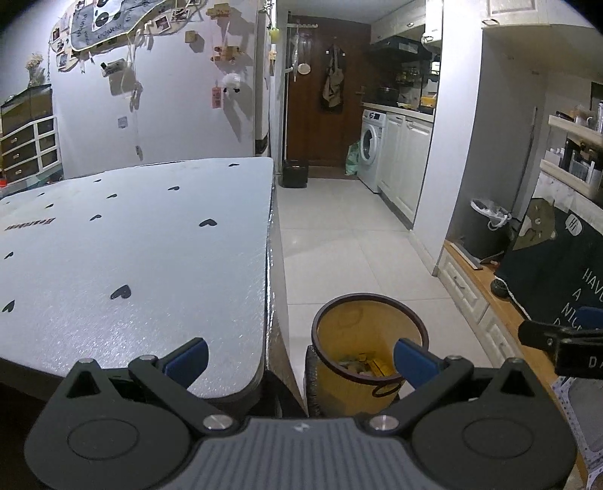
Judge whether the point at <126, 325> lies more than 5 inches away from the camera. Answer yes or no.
Yes
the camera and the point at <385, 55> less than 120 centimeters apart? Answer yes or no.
No
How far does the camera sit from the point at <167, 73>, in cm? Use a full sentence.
Along the camera's viewing axis, the point at <167, 73> is 92.9 centimeters out.
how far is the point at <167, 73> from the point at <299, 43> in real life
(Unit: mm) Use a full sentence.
distance from the point at <299, 43> to the point at <167, 73> is roughly 2306 millimeters
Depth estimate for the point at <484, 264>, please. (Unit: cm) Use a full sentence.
The depth of the point at <484, 264> is 127.2 centimeters.
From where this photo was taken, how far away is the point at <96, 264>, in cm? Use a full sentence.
From where the picture was taken, the point at <96, 264> is about 30.5 centimeters away.
